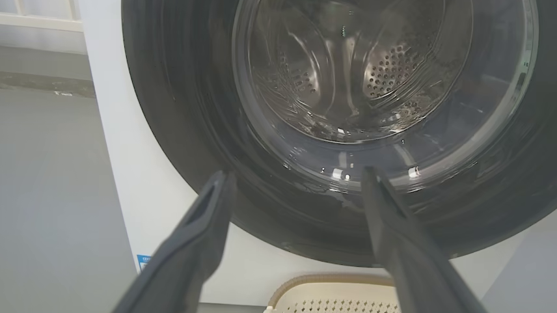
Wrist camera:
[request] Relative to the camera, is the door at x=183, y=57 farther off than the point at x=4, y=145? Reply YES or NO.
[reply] NO
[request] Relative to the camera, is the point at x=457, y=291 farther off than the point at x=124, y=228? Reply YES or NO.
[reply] NO
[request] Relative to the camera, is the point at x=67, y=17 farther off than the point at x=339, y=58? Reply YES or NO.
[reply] YES
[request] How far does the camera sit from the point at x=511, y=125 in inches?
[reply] The camera is 12.5 inches from the point at x=511, y=125.
